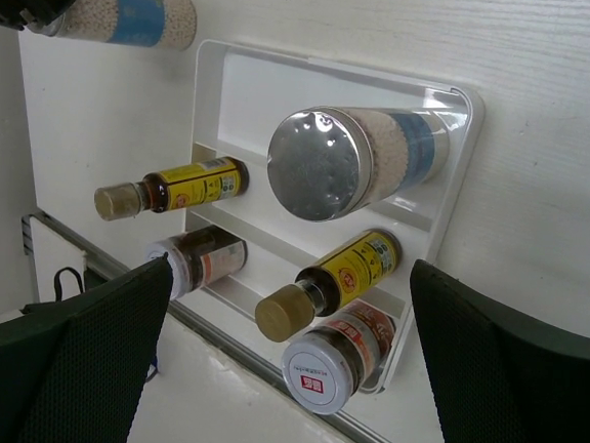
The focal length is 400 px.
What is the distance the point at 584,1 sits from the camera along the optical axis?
241mm

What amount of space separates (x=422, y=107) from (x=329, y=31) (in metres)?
0.11

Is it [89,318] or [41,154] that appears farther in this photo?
[41,154]

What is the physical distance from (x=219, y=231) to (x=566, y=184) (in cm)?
32.6

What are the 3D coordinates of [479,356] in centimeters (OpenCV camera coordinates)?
(4.2, 3.0, 8.9)

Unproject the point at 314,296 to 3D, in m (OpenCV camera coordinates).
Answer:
(0.013, 0.048, 0.257)

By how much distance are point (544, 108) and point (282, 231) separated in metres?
0.26

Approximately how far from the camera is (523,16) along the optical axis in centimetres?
26.1

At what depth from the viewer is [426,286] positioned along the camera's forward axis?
12.8 centimetres

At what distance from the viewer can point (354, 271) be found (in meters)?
0.29

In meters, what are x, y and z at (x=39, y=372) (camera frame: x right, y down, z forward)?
(-0.048, 0.028, 0.076)

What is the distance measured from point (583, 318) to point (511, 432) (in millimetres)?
269

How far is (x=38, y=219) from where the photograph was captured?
78.9 centimetres

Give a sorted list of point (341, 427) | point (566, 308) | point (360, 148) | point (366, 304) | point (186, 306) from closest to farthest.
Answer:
point (360, 148), point (566, 308), point (366, 304), point (341, 427), point (186, 306)

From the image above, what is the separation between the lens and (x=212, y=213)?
0.47 m

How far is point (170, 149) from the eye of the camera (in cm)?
50.6

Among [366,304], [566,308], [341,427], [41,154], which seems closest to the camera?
[566,308]

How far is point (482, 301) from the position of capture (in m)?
0.10

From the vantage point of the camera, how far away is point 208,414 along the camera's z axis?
1.980 feet

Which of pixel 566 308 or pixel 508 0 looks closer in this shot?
pixel 508 0

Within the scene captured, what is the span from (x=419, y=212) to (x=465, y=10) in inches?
6.02

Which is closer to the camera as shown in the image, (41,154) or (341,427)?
(341,427)

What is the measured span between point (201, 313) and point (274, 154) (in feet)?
1.30
